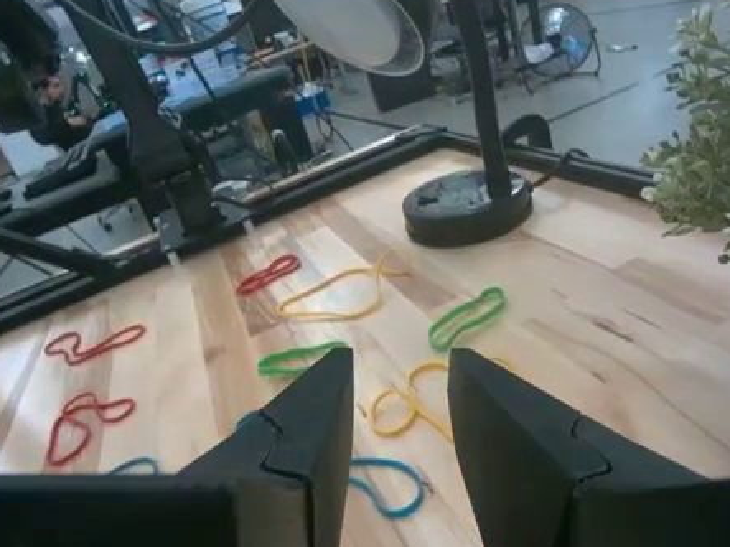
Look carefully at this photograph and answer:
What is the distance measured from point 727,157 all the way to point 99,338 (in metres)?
0.570

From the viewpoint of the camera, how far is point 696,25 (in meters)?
0.201

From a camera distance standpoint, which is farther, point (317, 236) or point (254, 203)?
point (254, 203)

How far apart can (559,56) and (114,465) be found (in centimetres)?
454.9

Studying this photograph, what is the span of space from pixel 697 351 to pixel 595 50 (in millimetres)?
4572

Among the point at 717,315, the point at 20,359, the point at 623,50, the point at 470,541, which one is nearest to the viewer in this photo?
the point at 470,541

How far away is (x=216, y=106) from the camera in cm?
125.5

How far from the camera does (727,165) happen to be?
7.72 inches

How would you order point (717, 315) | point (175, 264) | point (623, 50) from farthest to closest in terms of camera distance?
1. point (623, 50)
2. point (175, 264)
3. point (717, 315)

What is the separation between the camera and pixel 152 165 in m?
0.661

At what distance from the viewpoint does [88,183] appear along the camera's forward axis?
114.7cm

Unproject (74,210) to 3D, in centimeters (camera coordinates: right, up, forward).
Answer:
(-62.2, 13.6, 112.6)

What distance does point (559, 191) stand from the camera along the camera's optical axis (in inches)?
21.39

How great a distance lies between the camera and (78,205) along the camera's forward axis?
1.128 meters

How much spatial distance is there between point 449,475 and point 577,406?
0.082 metres

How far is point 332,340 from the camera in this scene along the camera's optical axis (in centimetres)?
42.9

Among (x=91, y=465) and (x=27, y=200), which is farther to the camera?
(x=27, y=200)

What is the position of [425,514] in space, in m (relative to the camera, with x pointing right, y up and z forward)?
(0.030, -0.120, 0.266)

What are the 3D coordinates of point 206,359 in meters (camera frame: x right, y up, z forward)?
(-0.137, -0.075, 0.458)

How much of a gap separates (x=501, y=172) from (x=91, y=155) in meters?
1.038

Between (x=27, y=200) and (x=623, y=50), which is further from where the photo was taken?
(x=623, y=50)

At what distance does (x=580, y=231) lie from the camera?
46.2cm

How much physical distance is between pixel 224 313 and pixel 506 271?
0.273 meters
